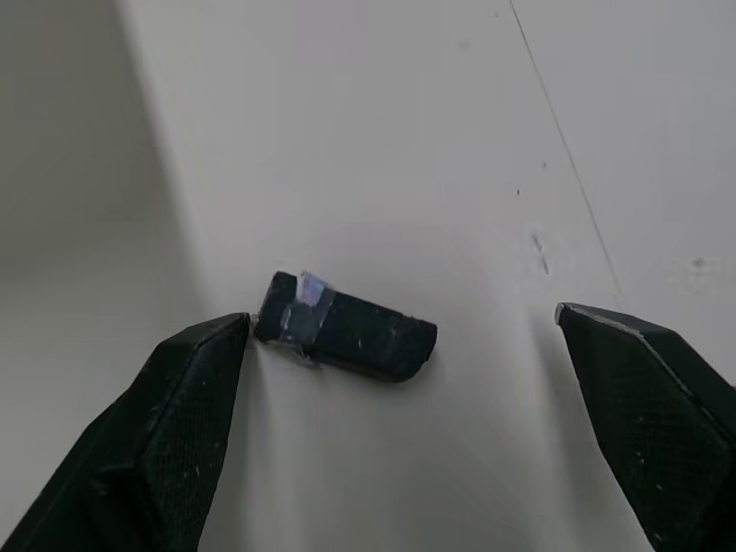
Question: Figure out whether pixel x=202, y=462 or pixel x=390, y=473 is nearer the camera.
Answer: pixel x=202, y=462

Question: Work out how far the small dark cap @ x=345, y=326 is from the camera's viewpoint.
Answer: approximately 93 millimeters

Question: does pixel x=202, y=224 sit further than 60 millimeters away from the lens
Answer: yes

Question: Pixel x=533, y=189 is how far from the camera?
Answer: approximately 131 millimeters

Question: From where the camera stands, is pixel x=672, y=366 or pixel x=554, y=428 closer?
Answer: pixel x=672, y=366

